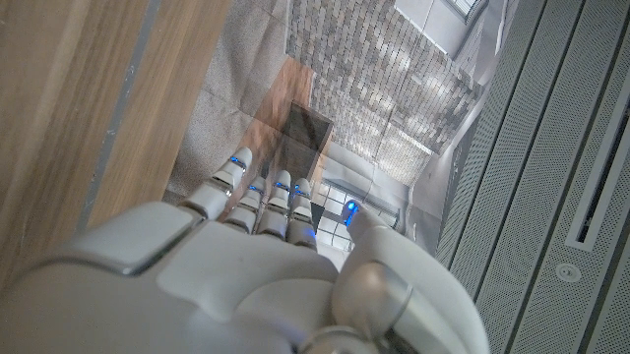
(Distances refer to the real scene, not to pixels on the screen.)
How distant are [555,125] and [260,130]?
4.943 ft

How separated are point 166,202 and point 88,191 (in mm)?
282

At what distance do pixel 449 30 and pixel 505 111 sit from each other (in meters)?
0.980

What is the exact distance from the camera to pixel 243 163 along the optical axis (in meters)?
0.150

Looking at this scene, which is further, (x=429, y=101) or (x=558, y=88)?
(x=558, y=88)

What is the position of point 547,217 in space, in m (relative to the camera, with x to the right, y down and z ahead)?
(1.144, 0.159, 1.054)

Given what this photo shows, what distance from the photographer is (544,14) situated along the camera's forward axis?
1.296 meters

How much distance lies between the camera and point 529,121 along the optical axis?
121.8 cm

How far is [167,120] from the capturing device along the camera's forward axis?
0.358 meters

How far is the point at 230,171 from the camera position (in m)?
0.132

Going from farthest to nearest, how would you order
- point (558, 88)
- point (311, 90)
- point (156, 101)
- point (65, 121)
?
point (558, 88), point (311, 90), point (156, 101), point (65, 121)

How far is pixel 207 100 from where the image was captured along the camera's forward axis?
19.40 inches

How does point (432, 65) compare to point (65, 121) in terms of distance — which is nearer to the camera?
point (65, 121)

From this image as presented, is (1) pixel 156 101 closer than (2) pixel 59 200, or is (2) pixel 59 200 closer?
(2) pixel 59 200

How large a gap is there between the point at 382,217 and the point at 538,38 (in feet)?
5.132

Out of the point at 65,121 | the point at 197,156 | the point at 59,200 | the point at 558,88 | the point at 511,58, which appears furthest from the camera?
the point at 511,58

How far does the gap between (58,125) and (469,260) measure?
5.464ft

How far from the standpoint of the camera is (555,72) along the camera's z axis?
3.866 feet

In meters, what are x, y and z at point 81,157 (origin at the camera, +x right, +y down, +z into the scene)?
(-0.205, -0.020, 0.195)

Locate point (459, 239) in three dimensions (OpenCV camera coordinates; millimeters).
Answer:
(933, 333, 1372)

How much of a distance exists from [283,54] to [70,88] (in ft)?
1.489

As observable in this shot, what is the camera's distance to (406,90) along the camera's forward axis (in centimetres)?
66.6

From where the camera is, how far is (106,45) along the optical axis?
18.0cm
